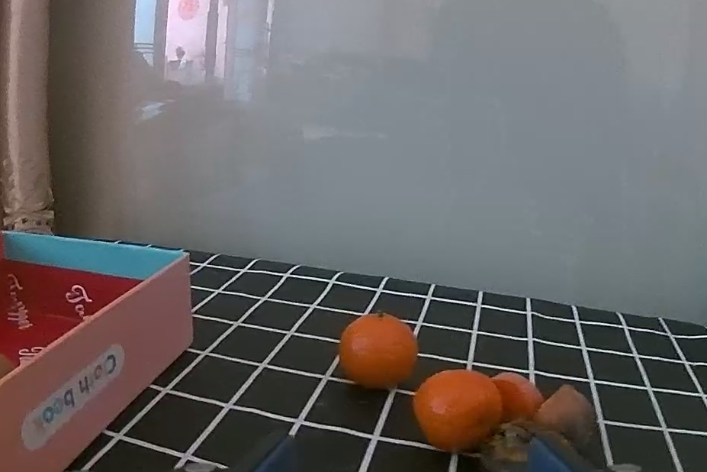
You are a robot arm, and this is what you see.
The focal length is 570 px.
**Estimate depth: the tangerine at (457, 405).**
242 millimeters.

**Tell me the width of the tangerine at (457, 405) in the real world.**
39 millimeters.

